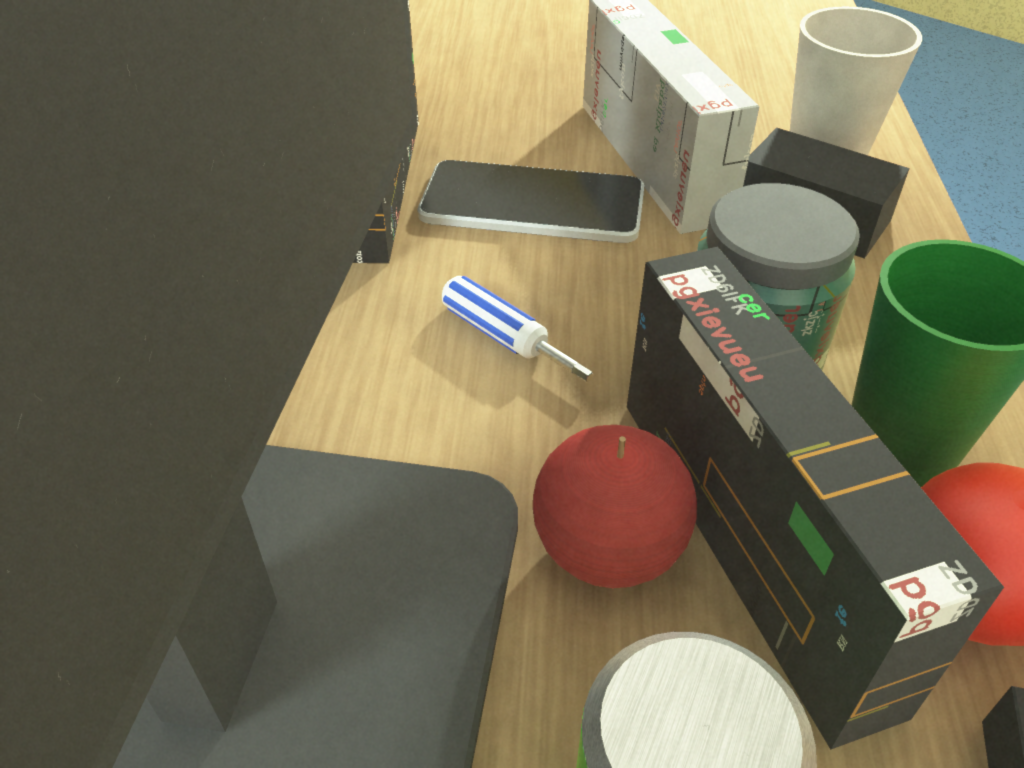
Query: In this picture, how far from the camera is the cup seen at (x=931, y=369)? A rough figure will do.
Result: 358 millimeters.
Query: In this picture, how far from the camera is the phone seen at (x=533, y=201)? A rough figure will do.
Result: 577 millimeters.
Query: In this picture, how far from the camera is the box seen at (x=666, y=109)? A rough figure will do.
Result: 546 millimeters.
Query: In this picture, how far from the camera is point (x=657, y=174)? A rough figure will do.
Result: 578 millimeters.
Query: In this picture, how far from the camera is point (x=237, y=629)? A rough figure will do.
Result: 329 millimeters.
